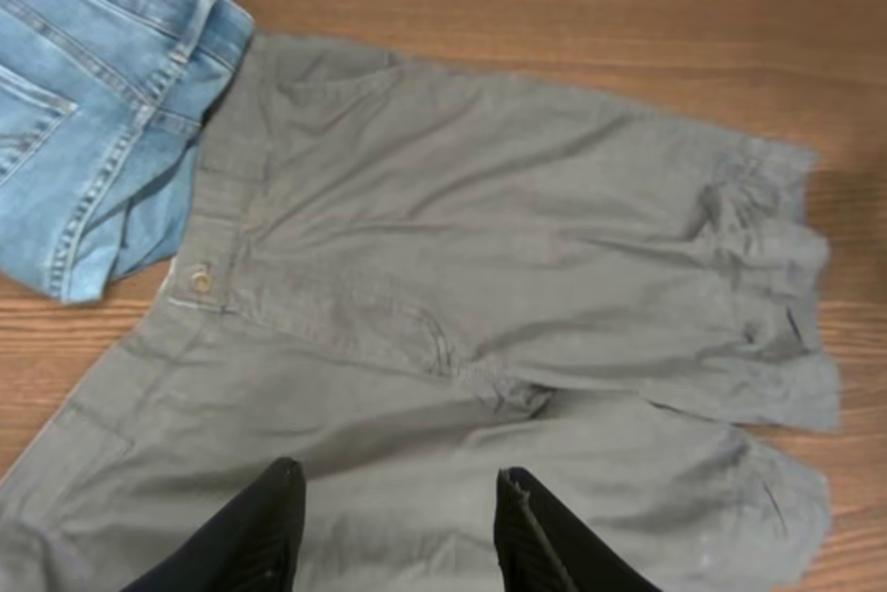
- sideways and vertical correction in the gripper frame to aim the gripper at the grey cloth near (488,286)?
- Right by 6.6 cm, down by 10.4 cm
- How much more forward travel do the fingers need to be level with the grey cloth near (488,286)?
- 30.6 cm
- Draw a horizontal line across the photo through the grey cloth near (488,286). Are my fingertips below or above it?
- Below
